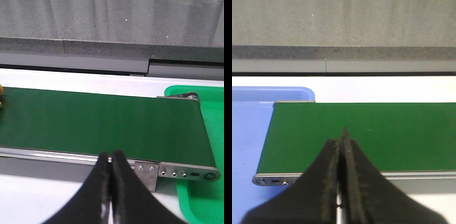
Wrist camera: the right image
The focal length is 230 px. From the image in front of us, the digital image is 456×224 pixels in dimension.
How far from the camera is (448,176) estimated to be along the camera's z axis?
35.3 cm

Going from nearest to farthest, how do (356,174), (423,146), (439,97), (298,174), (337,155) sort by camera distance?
(356,174) → (337,155) → (298,174) → (423,146) → (439,97)

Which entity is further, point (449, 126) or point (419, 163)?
point (449, 126)

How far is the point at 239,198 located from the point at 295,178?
0.110 meters

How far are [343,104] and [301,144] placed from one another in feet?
0.381

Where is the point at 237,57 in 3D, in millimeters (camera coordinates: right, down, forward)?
(-255, -131, 545)

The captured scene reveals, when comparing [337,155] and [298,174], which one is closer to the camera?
[337,155]

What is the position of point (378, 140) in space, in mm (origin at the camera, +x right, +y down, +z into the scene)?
(57, 47, 382)

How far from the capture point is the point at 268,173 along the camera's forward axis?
12.96 inches

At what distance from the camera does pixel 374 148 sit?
37.0 centimetres

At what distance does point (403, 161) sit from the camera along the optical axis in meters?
0.356

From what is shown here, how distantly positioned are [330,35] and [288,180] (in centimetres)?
38.6

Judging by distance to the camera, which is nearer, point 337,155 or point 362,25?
point 337,155

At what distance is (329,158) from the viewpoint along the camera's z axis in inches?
3.81

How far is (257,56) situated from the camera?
546 millimetres

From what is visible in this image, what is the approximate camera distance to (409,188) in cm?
40.0

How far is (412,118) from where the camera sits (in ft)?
1.380

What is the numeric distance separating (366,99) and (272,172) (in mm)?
290

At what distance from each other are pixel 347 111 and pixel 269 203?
1.187ft

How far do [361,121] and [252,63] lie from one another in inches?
12.91

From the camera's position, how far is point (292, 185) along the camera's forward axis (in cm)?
7.5

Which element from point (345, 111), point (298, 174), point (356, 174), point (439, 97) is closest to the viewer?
point (356, 174)

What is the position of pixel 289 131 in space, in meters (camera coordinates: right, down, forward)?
(-0.092, 0.032, 0.386)
